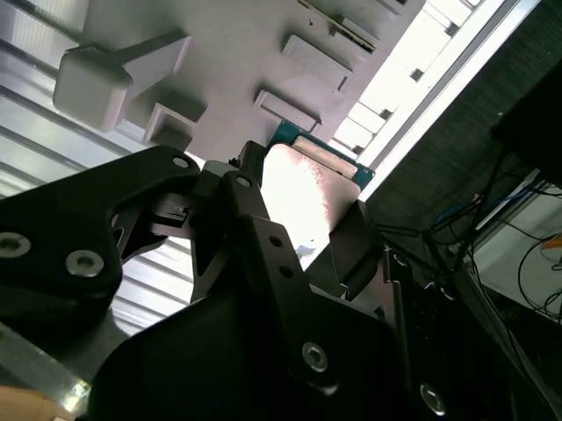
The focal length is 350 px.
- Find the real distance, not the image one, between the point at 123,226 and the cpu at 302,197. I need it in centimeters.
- 8.0 centimeters
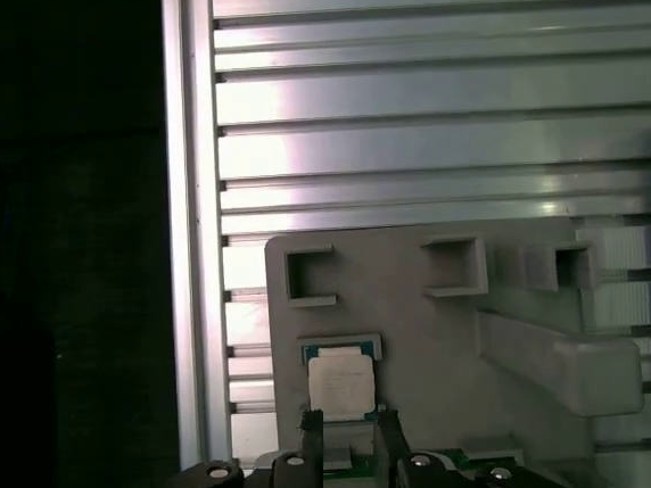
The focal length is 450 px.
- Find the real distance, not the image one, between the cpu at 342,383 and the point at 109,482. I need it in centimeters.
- 113.0 centimeters
